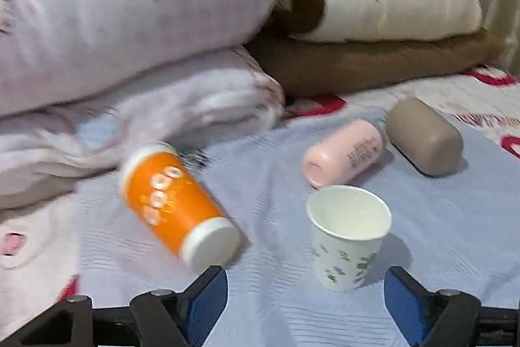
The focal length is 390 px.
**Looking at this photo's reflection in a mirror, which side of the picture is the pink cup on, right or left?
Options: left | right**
left

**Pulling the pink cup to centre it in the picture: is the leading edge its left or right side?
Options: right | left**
left

